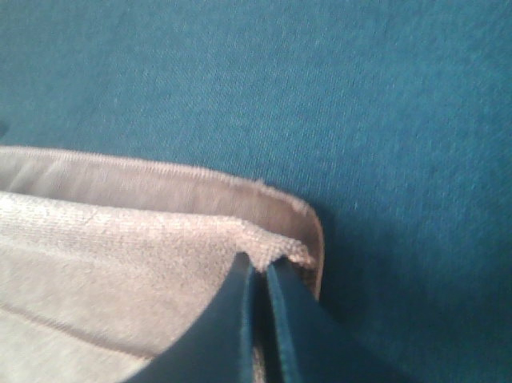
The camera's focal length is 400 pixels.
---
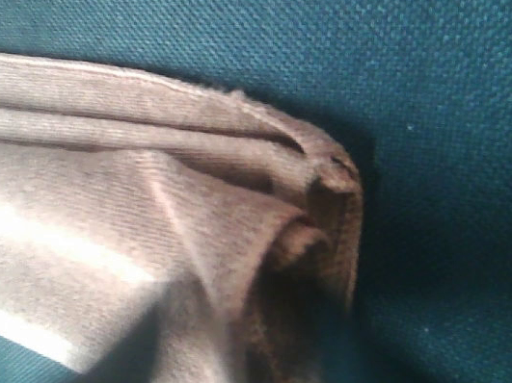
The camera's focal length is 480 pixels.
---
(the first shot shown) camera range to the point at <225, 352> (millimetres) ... 69
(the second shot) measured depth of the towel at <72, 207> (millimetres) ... 127
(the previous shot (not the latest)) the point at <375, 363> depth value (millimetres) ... 65
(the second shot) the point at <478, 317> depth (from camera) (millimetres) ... 122
